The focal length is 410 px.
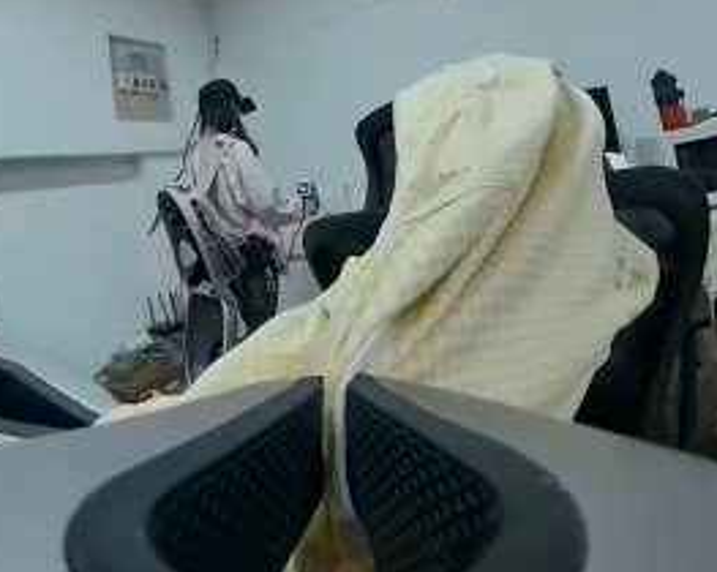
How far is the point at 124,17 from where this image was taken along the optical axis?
79.21 inches

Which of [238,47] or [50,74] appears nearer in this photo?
[50,74]

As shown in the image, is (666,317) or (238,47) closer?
(666,317)

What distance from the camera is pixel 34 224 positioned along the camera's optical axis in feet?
5.863

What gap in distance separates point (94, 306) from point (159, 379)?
62.1 centimetres

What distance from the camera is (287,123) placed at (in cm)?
264.2

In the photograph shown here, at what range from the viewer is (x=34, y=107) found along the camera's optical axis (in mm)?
1626

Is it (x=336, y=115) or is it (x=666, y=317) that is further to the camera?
(x=336, y=115)

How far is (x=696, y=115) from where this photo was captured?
1.133 m

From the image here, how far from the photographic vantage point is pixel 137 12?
209.9 cm

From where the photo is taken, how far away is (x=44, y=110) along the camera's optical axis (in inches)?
66.37

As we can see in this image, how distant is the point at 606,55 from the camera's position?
1.763m

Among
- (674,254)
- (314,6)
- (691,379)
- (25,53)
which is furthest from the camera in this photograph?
(314,6)

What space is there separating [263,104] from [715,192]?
2.651 m

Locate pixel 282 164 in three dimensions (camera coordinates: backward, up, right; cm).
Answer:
(-276.2, 84.1, -53.9)

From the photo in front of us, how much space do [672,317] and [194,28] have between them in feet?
10.814

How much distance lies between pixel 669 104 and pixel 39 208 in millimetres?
2830

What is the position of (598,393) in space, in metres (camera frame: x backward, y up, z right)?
(-0.528, -0.156, 0.319)

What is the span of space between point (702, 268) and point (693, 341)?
412 mm

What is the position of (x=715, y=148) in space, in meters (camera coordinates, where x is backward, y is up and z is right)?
(-1.019, 0.360, 1.130)

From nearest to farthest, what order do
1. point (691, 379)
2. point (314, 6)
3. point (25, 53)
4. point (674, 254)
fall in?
point (674, 254) < point (691, 379) < point (25, 53) < point (314, 6)

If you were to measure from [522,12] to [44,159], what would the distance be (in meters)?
2.766

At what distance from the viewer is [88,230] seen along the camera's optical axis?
206.9 cm
